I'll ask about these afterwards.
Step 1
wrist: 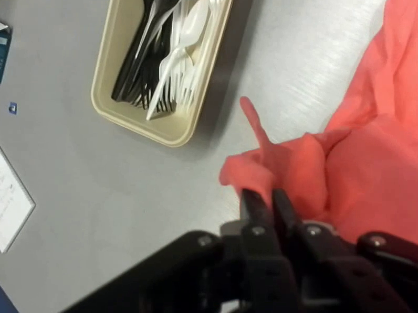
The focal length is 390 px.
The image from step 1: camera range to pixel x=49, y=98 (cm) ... 57.7
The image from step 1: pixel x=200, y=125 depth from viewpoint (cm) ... 44.6
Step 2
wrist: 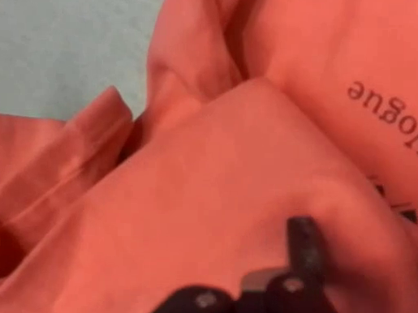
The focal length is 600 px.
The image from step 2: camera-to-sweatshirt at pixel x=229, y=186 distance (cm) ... 18.8
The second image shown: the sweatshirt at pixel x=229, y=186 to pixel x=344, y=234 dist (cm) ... 4.1
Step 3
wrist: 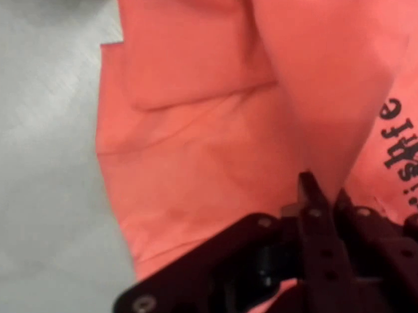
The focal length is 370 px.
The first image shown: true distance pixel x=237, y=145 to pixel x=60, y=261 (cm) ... 35.6
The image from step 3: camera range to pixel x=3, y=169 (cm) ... 26.9
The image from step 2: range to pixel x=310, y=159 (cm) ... 17.6
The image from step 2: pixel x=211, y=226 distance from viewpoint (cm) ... 18.8
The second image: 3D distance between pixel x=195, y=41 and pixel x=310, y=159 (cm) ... 5.8
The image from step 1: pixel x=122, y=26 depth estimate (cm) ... 44.4
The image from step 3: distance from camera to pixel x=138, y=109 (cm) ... 21.8
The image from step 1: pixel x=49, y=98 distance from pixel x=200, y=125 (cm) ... 27.2
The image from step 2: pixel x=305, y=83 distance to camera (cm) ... 19.0
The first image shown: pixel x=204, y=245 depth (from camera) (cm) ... 11.7
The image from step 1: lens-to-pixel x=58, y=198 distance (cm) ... 57.9
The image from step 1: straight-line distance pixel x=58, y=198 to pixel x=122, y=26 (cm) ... 28.4
